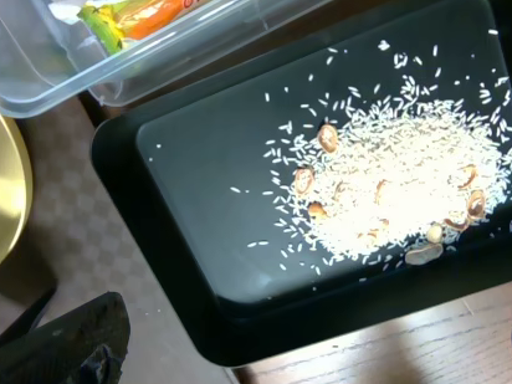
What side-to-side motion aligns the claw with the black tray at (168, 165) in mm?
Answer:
left by 104 mm
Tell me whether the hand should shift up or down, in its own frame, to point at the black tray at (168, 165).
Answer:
down
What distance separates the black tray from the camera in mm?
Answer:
281 mm
